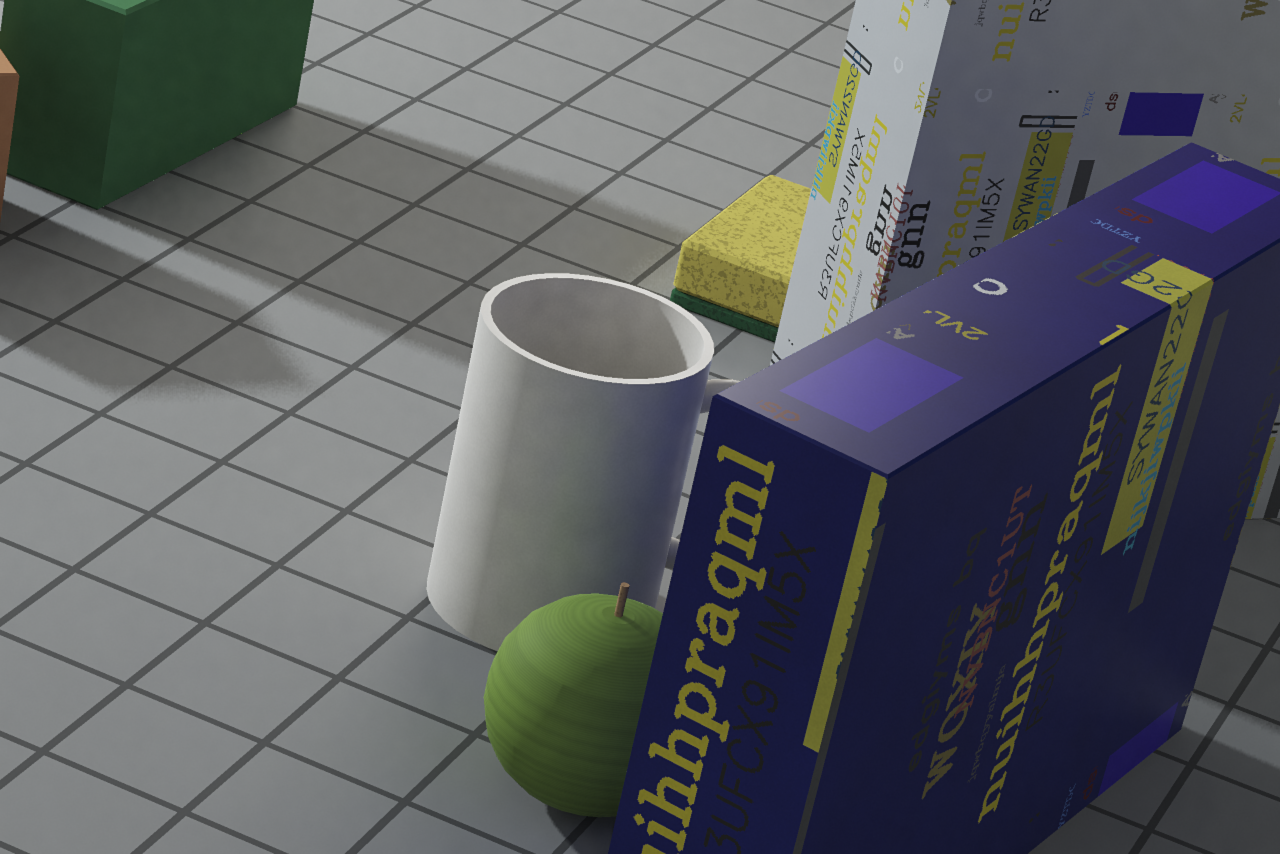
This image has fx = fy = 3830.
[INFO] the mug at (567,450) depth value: 116 cm
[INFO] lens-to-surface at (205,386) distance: 131 cm
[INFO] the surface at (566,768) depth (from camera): 109 cm
